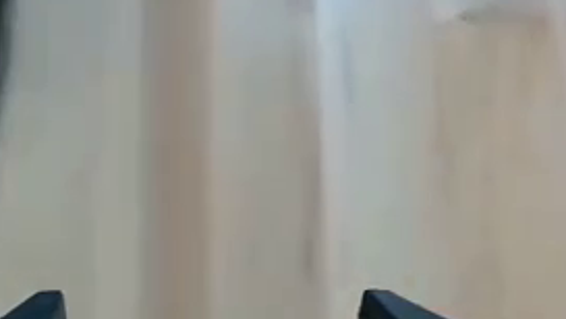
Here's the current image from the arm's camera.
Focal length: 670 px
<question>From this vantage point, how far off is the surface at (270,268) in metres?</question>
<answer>0.250</answer>
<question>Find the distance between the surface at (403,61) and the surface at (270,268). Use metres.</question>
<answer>0.099</answer>
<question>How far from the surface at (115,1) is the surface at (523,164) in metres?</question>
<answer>0.183</answer>
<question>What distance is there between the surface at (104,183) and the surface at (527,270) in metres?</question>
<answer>0.159</answer>
